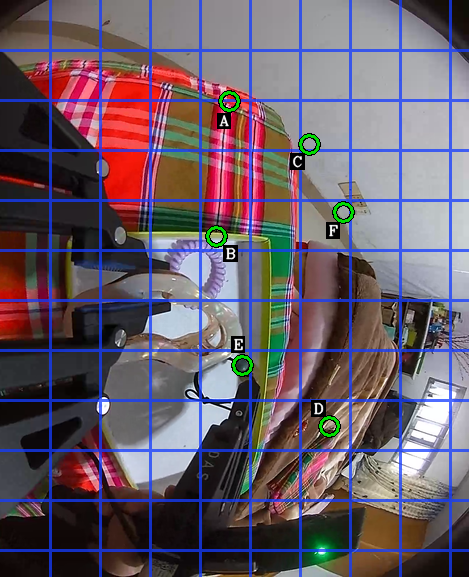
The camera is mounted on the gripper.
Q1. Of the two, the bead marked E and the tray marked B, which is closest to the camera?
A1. The tray.

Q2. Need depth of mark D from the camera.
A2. 0.555 m.

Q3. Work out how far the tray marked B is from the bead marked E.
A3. 0.113 m.

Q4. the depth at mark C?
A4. 0.718 m.

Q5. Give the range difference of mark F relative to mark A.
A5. 0.870 m.

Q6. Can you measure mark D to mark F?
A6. 1.034 m.

